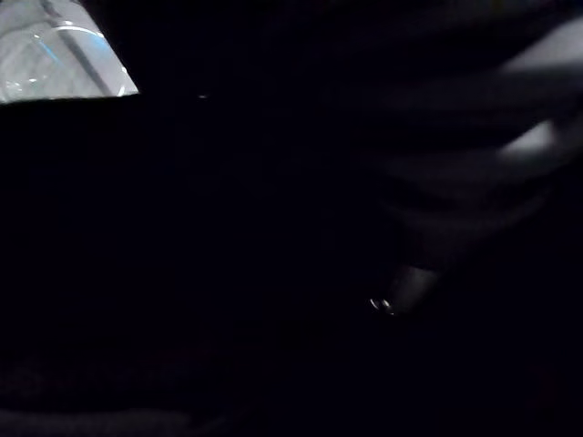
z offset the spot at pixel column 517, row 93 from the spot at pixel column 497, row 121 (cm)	2.1
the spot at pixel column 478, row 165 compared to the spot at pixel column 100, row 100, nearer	spot at pixel column 478, row 165
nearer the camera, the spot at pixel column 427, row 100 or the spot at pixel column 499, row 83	spot at pixel column 427, row 100
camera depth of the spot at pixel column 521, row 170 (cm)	7.3
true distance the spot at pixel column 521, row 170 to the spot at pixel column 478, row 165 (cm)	1.1
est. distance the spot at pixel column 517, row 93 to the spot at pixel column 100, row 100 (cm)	15.7
